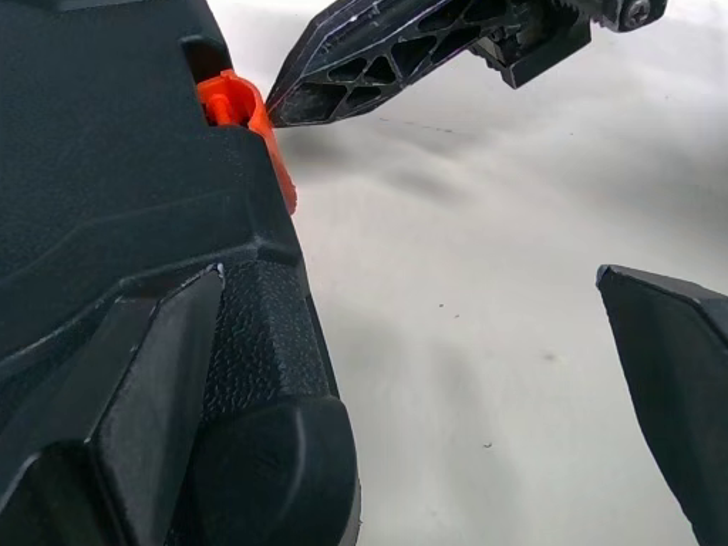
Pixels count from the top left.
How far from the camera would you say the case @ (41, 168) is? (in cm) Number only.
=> 11.3
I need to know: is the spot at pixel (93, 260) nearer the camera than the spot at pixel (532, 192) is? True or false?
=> true
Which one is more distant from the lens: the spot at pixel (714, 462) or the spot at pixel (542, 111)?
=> spot at pixel (542, 111)
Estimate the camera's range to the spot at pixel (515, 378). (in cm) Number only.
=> 15.8
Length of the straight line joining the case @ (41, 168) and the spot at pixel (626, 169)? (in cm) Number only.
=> 19.3
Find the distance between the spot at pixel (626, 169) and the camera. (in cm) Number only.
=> 21.1
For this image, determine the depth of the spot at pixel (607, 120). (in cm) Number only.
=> 22.7
